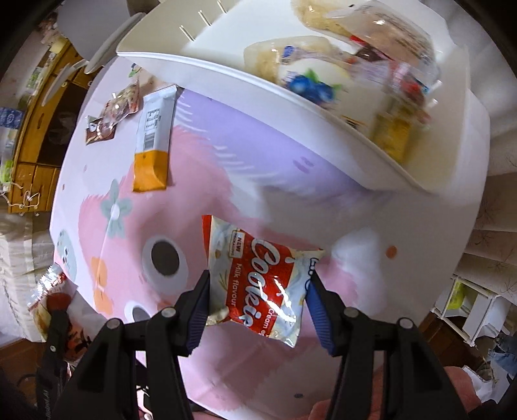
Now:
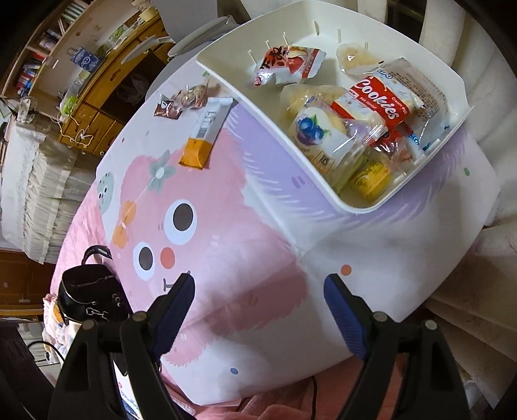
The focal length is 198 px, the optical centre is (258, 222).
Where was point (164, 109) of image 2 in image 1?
[94, 132]
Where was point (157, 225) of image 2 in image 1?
[138, 278]
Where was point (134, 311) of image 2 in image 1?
hidden
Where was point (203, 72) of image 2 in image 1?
[129, 71]
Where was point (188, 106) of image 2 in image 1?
[122, 116]
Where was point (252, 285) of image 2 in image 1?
hidden
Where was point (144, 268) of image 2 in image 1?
hidden
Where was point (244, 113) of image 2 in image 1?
[197, 98]
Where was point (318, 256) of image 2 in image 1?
[358, 248]
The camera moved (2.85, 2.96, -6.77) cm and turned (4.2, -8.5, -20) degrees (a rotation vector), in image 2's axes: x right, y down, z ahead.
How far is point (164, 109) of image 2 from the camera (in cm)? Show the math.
In image 1: (94, 132)
Lens distortion: too large to triangulate
Depth ≈ 30.4 cm
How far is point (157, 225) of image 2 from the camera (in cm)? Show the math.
In image 1: (138, 278)
Lens distortion: too large to triangulate
Depth ≈ 29.4 cm
